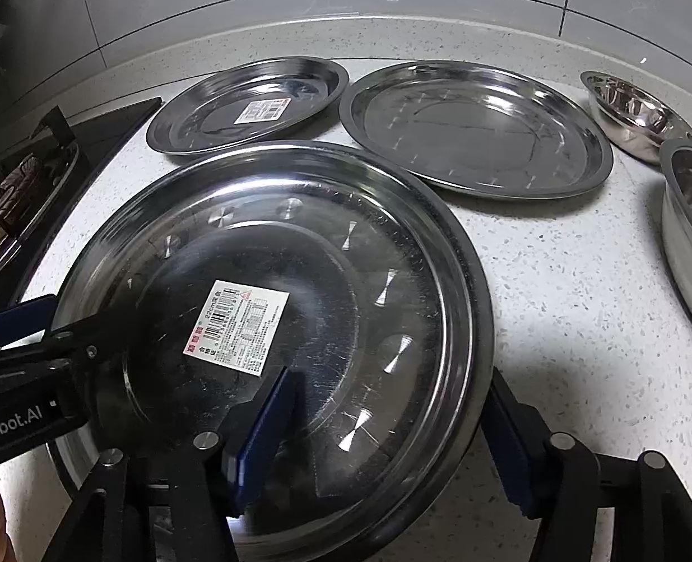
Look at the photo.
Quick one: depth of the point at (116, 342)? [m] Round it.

0.12 m

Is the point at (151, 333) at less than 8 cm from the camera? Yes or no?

No

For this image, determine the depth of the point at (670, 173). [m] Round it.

0.12 m

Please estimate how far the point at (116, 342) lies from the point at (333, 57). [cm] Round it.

34 cm

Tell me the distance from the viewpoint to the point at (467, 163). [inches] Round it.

8 in

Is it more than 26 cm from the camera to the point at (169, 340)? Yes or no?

No

